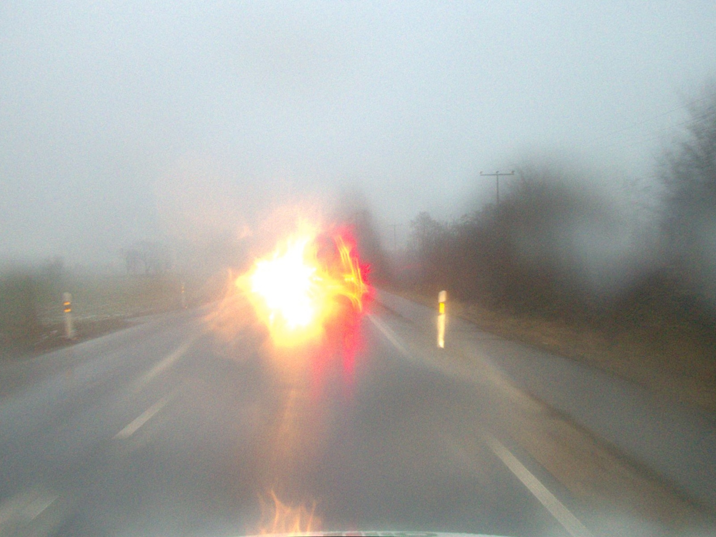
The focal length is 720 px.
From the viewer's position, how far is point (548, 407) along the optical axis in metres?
9.00

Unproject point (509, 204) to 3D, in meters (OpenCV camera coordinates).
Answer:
(7.50, -3.03, 35.92)

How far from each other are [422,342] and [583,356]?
313 cm

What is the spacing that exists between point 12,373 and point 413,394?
679 centimetres

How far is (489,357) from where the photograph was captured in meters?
14.1

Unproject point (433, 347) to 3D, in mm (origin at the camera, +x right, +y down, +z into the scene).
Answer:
(1514, 1520, 14528)

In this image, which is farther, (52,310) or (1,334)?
(1,334)

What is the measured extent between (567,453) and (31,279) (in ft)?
71.1

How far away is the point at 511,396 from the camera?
951 cm

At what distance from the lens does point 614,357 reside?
14.4 metres

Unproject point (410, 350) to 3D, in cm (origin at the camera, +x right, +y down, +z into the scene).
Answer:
(98, 146, 1359)

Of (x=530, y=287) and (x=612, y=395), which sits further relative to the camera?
(x=530, y=287)

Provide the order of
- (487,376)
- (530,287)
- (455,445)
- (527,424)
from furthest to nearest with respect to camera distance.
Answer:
1. (530,287)
2. (487,376)
3. (527,424)
4. (455,445)

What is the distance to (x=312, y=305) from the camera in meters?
24.2

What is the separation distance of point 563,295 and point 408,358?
1126cm

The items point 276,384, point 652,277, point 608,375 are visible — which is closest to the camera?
point 276,384

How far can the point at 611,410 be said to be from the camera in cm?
885

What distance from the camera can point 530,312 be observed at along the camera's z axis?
23.2 meters

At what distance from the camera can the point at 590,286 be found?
62.1 ft

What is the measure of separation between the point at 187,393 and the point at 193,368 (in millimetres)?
954

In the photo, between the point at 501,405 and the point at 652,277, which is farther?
the point at 652,277

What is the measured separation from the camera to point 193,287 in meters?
31.7

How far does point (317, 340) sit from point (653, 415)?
16.3 m
